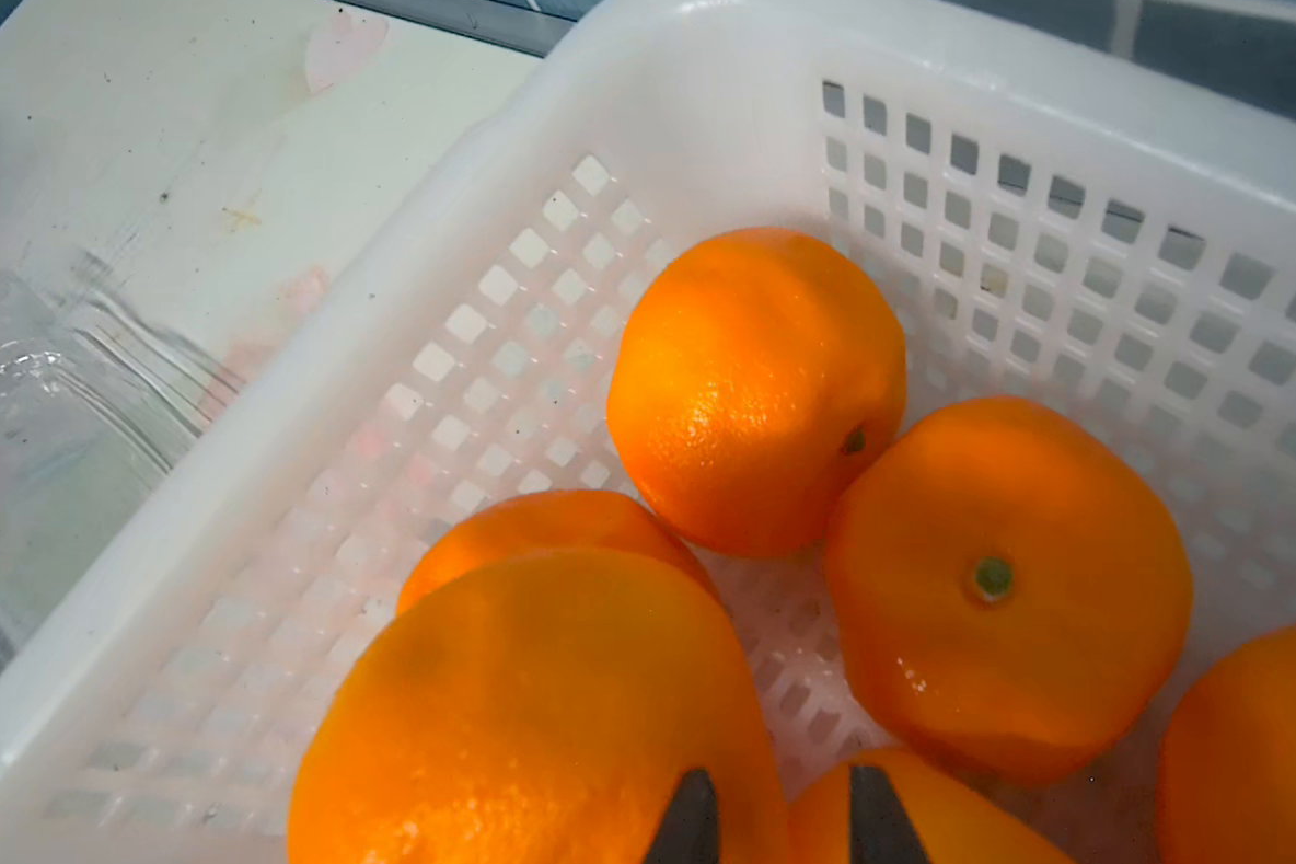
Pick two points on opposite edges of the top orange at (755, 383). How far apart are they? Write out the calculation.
Actual size ≈ 7.1 cm
Endpoints: (658, 514), (848, 259)
Size in pixels = √((848 − 658)² + (514 − 259)²) = 318 px
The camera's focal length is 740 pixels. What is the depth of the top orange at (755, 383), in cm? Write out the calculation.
Distance = focal length × actual size ÷ size in pixels = 740 × 7.1 ÷ 318 = 16.5 cm
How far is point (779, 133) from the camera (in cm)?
17.2
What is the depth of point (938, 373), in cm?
20.0
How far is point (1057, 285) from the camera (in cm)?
15.2
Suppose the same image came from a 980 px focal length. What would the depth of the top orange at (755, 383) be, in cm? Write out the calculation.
Distance = focal length × actual size ÷ size in pixels = 980 × 7.1 ÷ 318 = 21.9 cm
